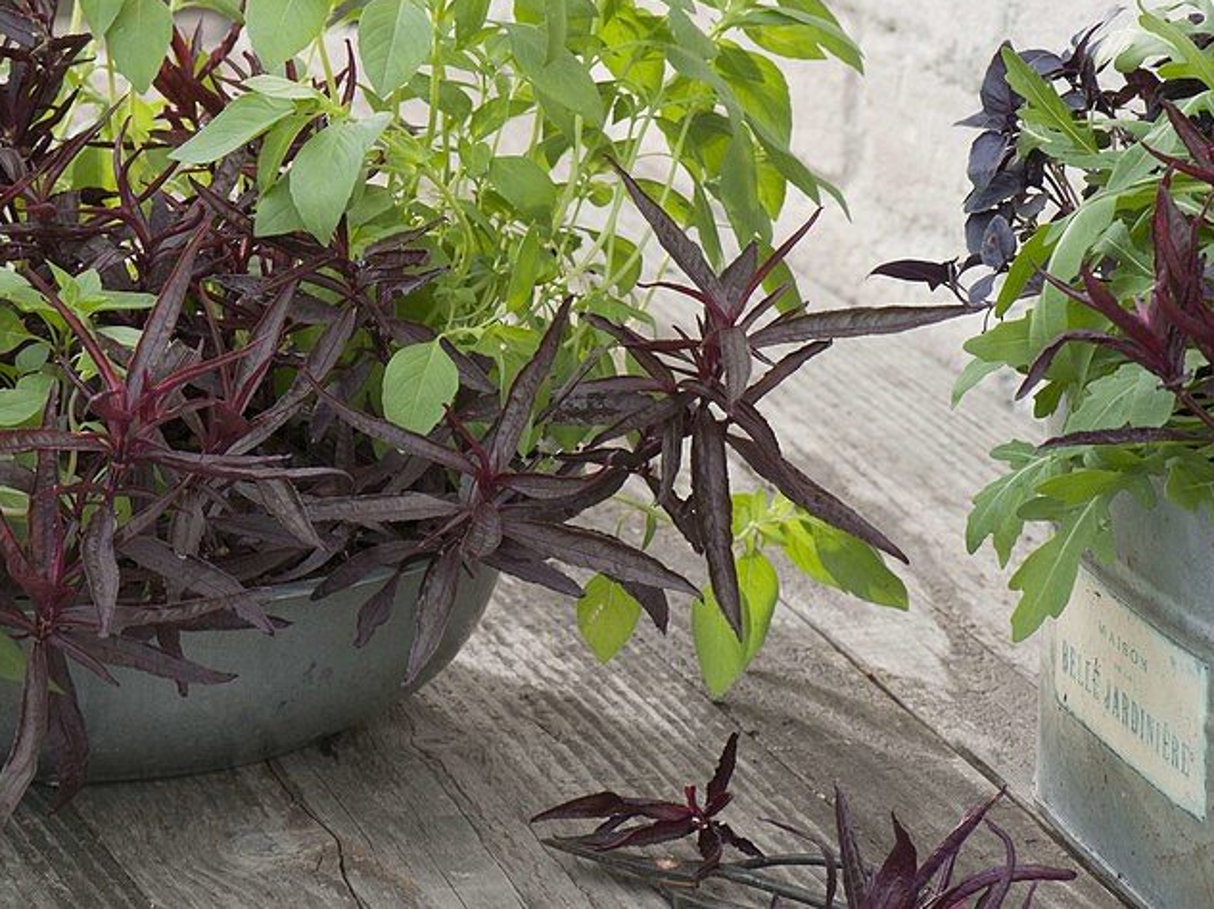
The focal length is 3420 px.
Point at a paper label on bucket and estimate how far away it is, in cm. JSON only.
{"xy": [1134, 693], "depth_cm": 124.8}
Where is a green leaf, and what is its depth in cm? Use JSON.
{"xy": [722, 635], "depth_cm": 129.6}
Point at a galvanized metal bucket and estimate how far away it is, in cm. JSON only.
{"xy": [215, 716], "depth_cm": 130.1}
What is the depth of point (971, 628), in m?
1.475
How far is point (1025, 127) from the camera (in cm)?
126.9
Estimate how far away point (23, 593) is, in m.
1.215
